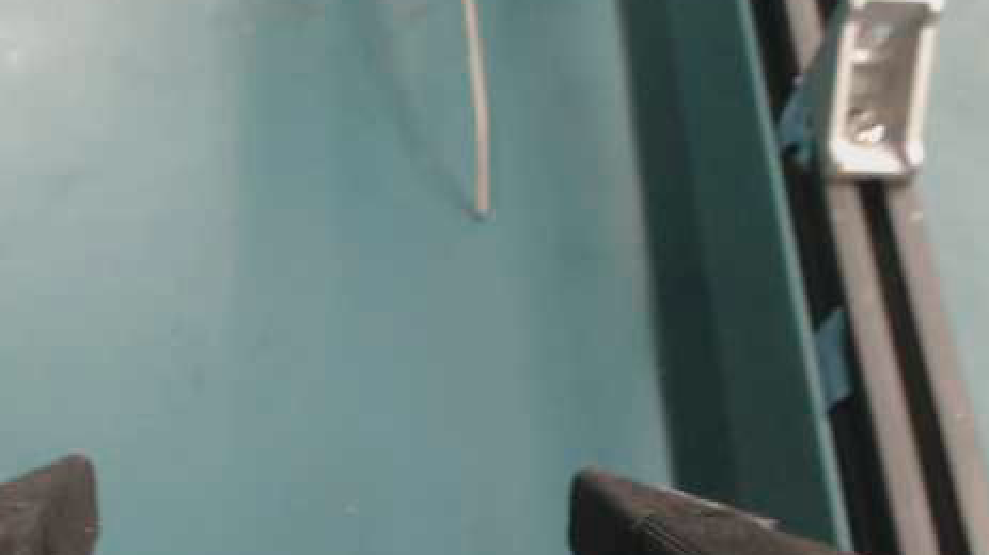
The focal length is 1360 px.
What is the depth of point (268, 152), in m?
0.327
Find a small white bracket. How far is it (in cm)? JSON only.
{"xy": [878, 82], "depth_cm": 28.7}
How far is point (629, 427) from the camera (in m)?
0.292
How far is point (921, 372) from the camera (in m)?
0.259
